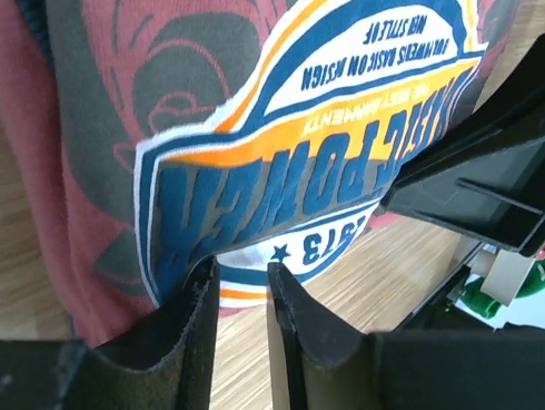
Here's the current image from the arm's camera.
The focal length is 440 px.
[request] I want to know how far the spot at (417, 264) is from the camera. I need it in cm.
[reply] Roughly 39.7 cm.
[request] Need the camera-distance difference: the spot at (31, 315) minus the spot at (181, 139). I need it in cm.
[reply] The gap is 2.0 cm.
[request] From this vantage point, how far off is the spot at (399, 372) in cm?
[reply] Depth: 3.7 cm.
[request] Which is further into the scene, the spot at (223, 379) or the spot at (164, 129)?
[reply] The spot at (223, 379), I'd say.
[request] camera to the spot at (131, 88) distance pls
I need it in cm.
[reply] It's roughly 7.2 cm from the lens.
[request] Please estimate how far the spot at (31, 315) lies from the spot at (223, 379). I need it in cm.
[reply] Around 11.8 cm, point to point.
